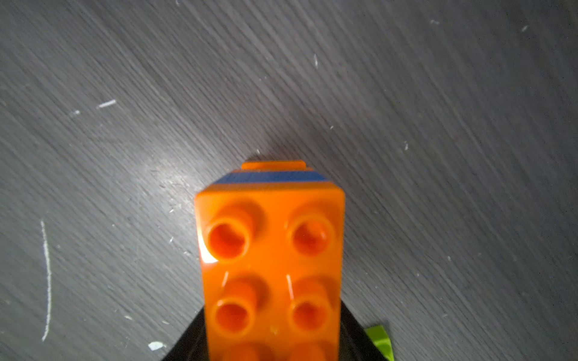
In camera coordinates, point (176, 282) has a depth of 11.8 centimeters.
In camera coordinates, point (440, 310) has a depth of 12.0 centimeters.
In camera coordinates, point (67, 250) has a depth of 11.5 centimeters.
